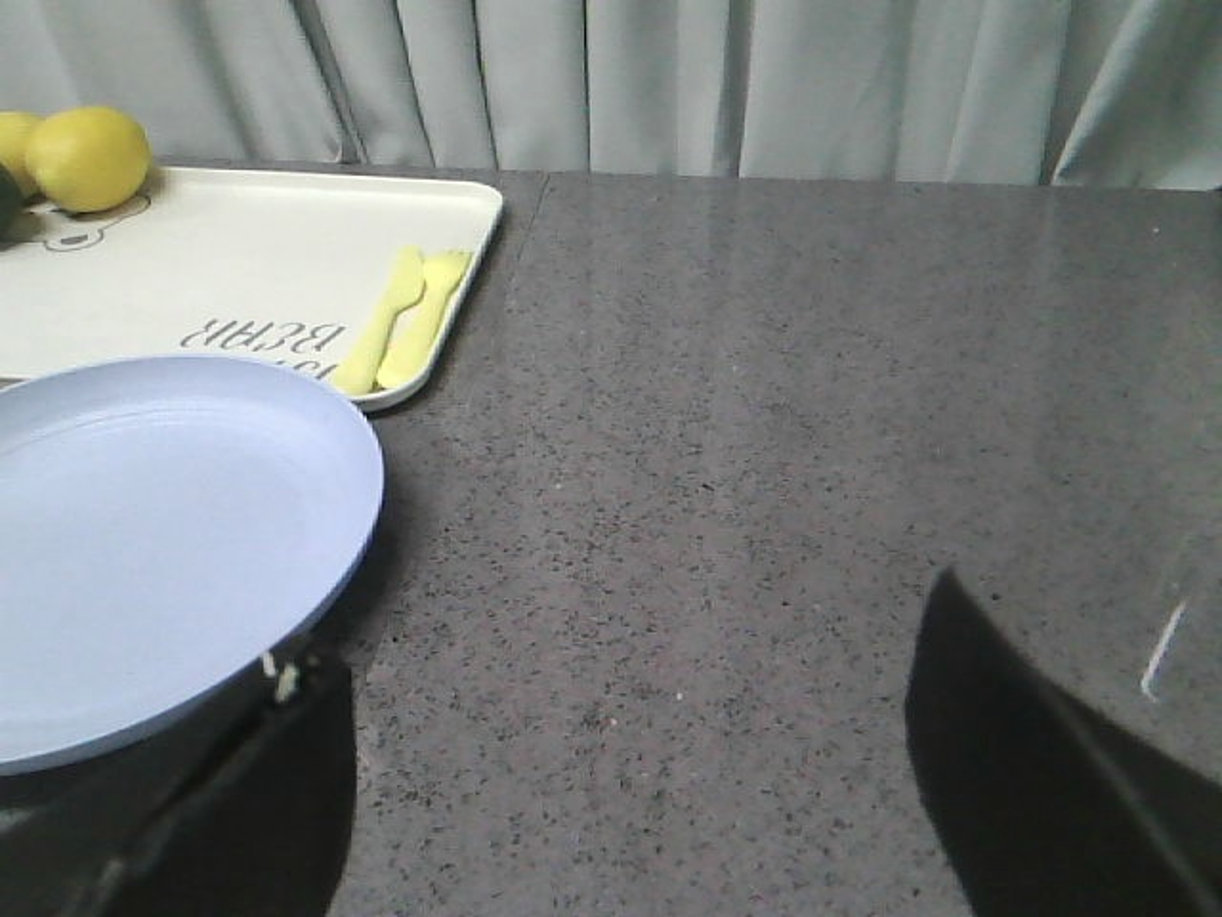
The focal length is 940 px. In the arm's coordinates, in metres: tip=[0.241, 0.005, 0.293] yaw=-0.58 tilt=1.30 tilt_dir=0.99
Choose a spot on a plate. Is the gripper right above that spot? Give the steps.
Plate: pixel (193, 497)
Spot straight below the gripper: below the picture
Gap right in the picture ≈ -0.191 m
Gap up in the picture ≈ 0.248 m
Picture right, in the arm's axes = (cos(yaw), sin(yaw)) = (cos(-0.58), sin(-0.58)) = (0.836, -0.548)
Picture up, in the arm's axes = (-sin(yaw), cos(yaw)) = (0.548, 0.836)
Move = gap right × picture right + gap up × picture up = -0.191 × (0.836, -0.548) + 0.248 × (0.548, 0.836) = (-0.024, 0.312) m
Target = tip + move = (0.241, 0.005) + (-0.024, 0.312) = (0.217, 0.317) m
Distance to move = √((-0.024)² + 0.312²) = 0.313 m
Lined up (within 0.02 m)? 0.313 ≥ 0.02, so no
